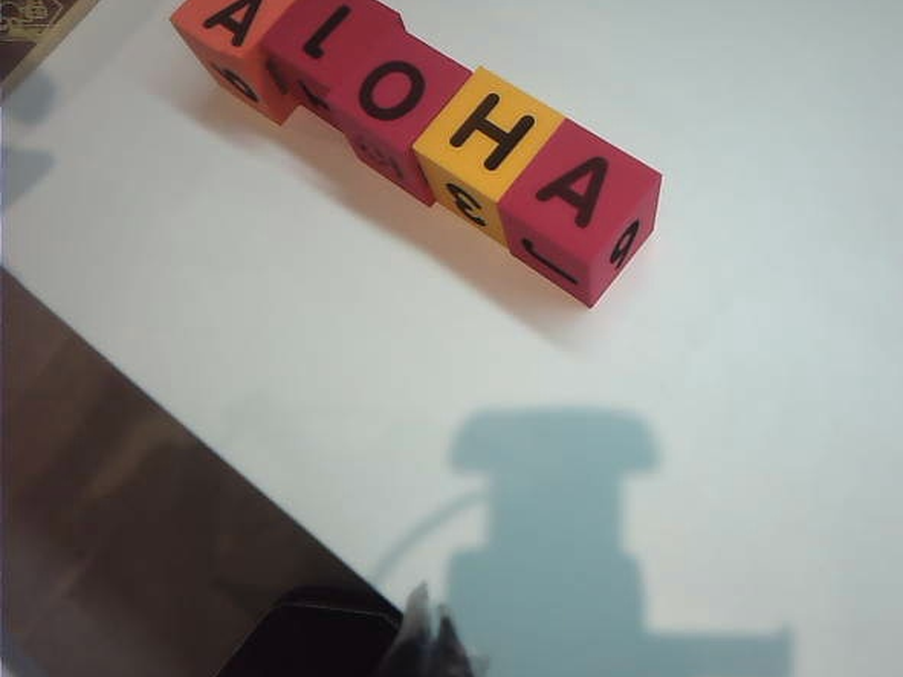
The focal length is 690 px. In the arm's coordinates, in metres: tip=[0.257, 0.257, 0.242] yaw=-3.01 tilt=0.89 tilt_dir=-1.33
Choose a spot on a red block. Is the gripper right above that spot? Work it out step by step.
Red block: pixel (405, 81)
Going straight down, the gripper lands at: (547, 612)
Offset right in the image ≈ -0.061 m
Offset up in the image ≈ 0.231 m
Image right, in the arm's axes = (cos(yaw), sin(yaw)) = (cos(-3.01), sin(-3.01)) = (-0.991, -0.131)
Image up, in the arm's axes = (-sin(yaw), cos(yaw)) = (0.131, -0.991)
Move = offset right × image right + offset up × image up = -0.061 × (-0.991, -0.131) + 0.231 × (0.131, -0.991) = (0.091, -0.221) m
New position = tip + move = (0.257, 0.257) + (0.091, -0.221) = (0.348, 0.036) m
Distance to move = √(0.091² + (-0.221)²) = 0.239 m
Lined up (within 0.02 m)? 0.239 ≥ 0.02, so no
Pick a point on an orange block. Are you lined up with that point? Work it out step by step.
Orange block: pixel (222, 28)
Going straight down, the gripper lands at: (547, 612)
Offset right in the image ≈ -0.155 m
Offset up in the image ≈ 0.269 m
Image right, in the arm's axes = (cos(yaw), sin(yaw)) = (cos(-3.01), sin(-3.01)) = (-0.991, -0.131)
Image up, in the arm's axes = (-sin(yaw), cos(yaw)) = (0.131, -0.991)
Move = offset right × image right + offset up × image up = -0.155 × (-0.991, -0.131) + 0.269 × (0.131, -0.991) = (0.189, -0.246) m
New position = tip + move = (0.257, 0.257) + (0.189, -0.246) = (0.446, 0.011) m
Distance to move = √(0.189² + (-0.246)²) = 0.310 m
Lined up (within 0.02 m)? 0.310 ≥ 0.02, so no
